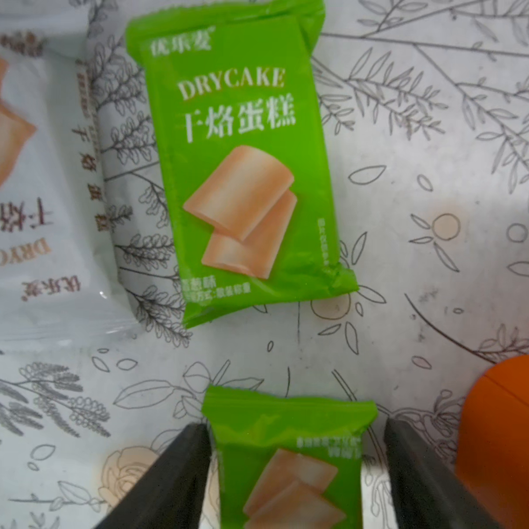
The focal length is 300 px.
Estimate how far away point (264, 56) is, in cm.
7.6
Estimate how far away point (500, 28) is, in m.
0.089
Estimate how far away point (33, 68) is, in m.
0.075
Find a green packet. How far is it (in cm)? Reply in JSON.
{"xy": [223, 57], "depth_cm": 7.6}
